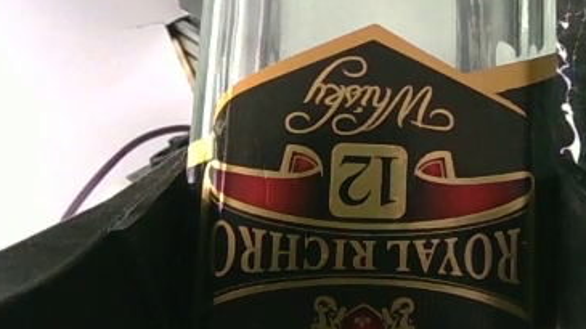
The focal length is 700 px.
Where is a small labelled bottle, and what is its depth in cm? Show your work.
Pixel: (373, 150)
Edges: (199, 60), (554, 60)
Size in pixels = 554 - 199 = 355 px
Physical size ≈ 5.9 cm
Depth = focal length · physical size / size in pixels = 700 · 5.9 / 355 = 11.6 cm
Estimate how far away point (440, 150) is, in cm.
10.9
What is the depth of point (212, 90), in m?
0.113
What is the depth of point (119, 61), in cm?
84.9
